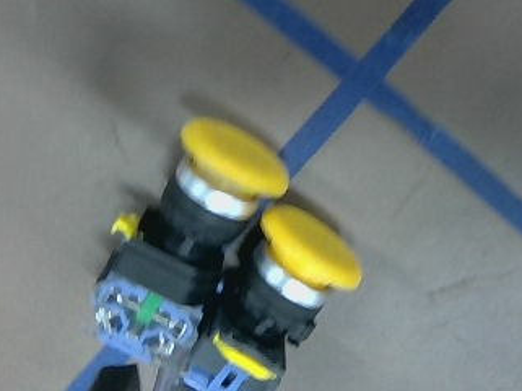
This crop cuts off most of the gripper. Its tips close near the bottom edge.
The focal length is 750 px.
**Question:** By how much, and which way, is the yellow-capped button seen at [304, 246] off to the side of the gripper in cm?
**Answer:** 1.4 to the left

